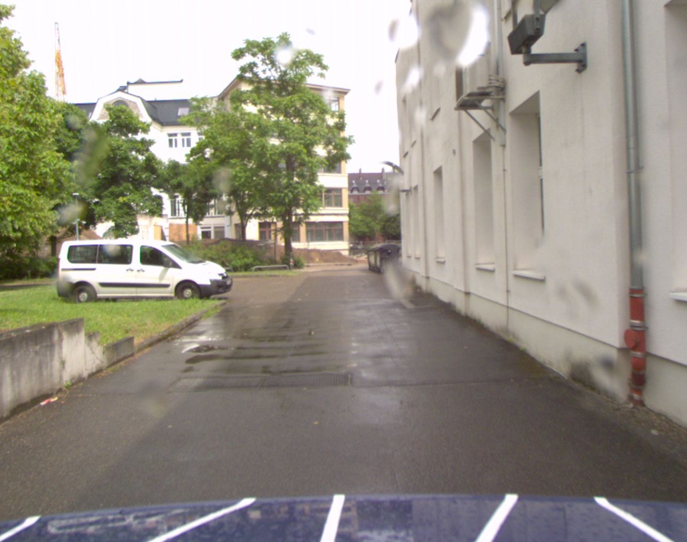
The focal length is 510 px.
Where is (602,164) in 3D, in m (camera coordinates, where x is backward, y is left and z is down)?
(-4.63, -2.36, -0.98)

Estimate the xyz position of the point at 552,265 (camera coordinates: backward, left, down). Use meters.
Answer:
(-5.93, -2.41, -0.07)

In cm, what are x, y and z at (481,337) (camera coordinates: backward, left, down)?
(-875, -233, 112)

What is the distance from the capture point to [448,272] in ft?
38.4

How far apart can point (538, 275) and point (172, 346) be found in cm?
658

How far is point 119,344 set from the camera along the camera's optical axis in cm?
850

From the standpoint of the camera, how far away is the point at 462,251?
389 inches

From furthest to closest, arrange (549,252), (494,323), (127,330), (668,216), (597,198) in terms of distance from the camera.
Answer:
(127,330), (494,323), (549,252), (597,198), (668,216)

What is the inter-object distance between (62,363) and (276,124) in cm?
2561

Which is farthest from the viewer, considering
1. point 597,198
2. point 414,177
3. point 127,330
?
point 414,177

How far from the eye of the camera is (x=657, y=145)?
4.04 m

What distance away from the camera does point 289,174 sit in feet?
95.9

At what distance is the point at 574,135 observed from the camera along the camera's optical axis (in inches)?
203

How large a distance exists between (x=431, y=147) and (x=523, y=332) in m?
7.48

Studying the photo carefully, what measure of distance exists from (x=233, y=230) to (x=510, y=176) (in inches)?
2300

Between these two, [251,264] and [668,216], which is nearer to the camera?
[668,216]

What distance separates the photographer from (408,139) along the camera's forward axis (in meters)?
18.8

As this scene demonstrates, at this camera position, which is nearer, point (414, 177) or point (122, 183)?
point (414, 177)

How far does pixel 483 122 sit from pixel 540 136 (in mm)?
1438

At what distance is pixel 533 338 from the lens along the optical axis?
662 centimetres

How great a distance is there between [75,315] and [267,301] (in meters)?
5.36

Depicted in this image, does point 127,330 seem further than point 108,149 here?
No

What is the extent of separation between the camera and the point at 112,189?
28.6m
